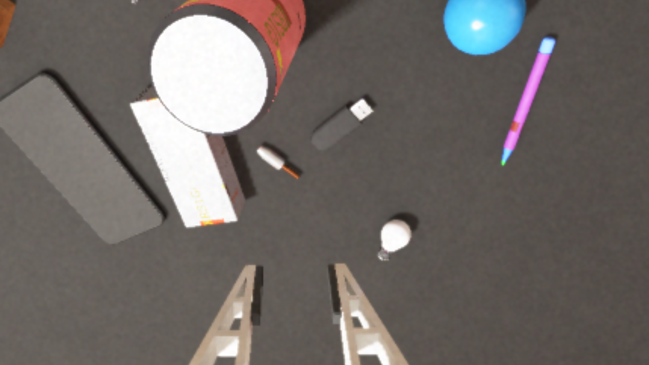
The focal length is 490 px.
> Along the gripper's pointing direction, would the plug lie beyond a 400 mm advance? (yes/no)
No.
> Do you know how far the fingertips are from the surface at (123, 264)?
381 mm.
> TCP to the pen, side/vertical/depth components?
Right 161 mm, then up 3 mm, then forward 200 mm.
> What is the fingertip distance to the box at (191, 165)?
239 mm.
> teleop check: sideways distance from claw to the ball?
Right 108 mm.
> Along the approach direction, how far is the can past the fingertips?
107 mm.
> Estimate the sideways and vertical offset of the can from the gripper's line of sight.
Left 31 mm, then up 50 mm.
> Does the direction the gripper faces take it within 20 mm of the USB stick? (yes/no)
No.
